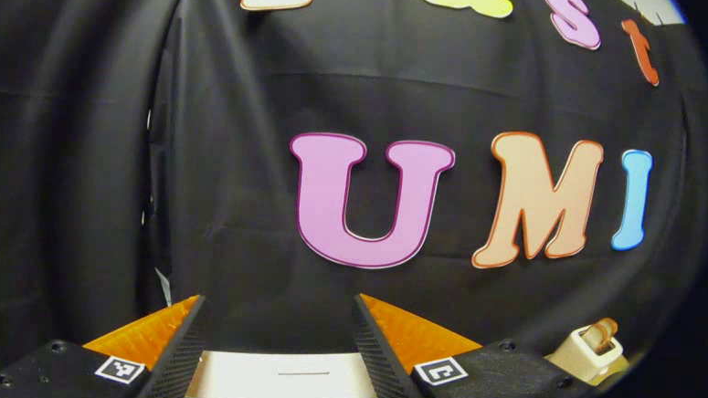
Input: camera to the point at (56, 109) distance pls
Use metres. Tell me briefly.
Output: The z-distance from the camera to the point at (56, 109) is 0.246 m.
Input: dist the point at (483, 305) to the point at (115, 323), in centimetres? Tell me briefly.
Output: Measured in 3D, the distance from the point at (483, 305) to the point at (115, 323) is 75.1 cm.
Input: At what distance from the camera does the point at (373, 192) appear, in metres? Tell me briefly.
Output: The estimated depth of the point at (373, 192) from the camera is 0.522 m.
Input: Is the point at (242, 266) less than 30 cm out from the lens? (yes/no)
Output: No.
